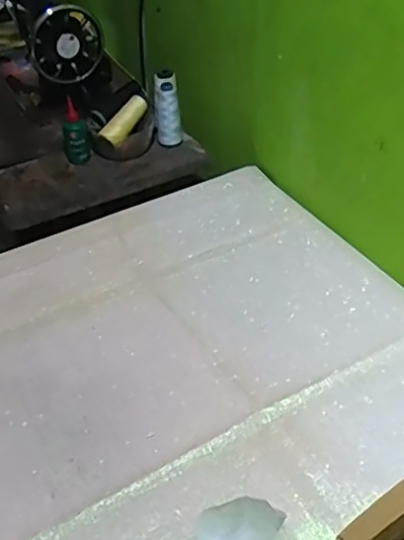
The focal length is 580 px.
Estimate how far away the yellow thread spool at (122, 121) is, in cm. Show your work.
Endpoints: (146, 100), (106, 141)
Real size: about 10.2 cm
Apparent size = sqrt((146 - 106)^2 + (141 - 100)^2) = 57 px
Distance from the camera = focal length * real size / apparent size = 580 * 10.2 / 57 = 103.8 cm
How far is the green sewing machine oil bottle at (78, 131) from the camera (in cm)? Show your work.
Endpoints: (70, 96), (79, 165)
Real size: about 12.2 cm
Apparent size = sqrt((79 - 70)^2 + (165 - 96)^2) = 70 px
Distance from the camera = focal length * real size / apparent size = 580 * 12.2 / 70 = 101.1 cm
